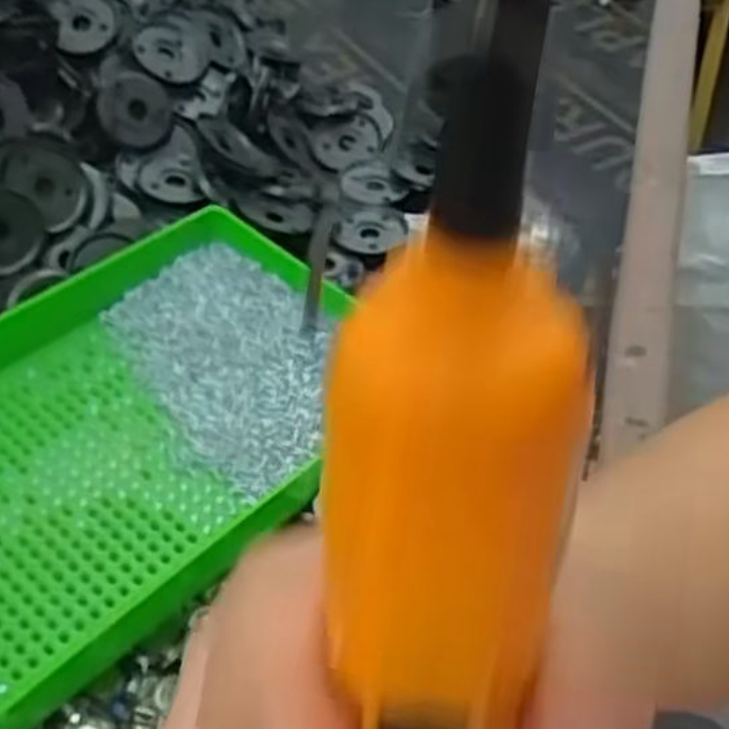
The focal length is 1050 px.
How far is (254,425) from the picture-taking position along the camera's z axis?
17.71 inches

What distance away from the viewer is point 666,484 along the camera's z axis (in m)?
0.308

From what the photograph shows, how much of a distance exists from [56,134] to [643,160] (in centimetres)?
34.1

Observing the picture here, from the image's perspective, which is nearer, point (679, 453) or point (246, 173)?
point (679, 453)

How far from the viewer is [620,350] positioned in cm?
52.0

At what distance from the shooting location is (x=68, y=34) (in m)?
0.569

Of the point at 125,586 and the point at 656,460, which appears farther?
the point at 125,586

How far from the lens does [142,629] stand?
1.249 ft

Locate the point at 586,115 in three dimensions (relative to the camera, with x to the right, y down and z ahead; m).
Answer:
(0.142, -0.160, 0.682)

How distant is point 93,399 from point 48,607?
10.2 centimetres

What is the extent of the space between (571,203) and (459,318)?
51.6cm

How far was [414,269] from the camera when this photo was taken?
13.2 cm

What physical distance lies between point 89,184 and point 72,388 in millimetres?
134

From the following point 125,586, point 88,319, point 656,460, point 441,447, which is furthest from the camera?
point 88,319

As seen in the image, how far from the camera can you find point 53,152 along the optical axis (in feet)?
1.697

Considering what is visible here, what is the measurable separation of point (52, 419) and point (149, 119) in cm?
20.3

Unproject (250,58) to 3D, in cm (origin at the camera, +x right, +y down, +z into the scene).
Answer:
(-7.0, -18.9, 64.5)

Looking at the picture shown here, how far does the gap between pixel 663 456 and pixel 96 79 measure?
39.4 cm

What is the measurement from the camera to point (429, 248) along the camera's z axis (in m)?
0.132

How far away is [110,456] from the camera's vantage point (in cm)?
43.3

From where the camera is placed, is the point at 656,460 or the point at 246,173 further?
the point at 246,173

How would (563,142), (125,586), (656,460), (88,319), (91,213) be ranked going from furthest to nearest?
(563,142) → (91,213) → (88,319) → (125,586) → (656,460)

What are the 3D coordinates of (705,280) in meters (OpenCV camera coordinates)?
(0.258, -0.064, 0.809)
